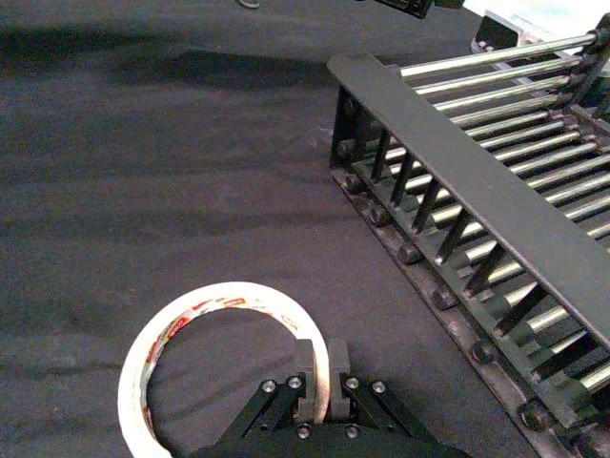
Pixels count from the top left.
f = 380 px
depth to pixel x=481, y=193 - 0.139 metres
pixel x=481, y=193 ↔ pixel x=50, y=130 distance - 0.314 metres
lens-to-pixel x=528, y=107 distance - 0.309 metres
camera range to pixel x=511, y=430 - 0.166 metres
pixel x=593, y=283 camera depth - 0.114 metres
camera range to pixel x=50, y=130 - 0.292 metres
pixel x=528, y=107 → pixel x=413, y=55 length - 0.161 metres
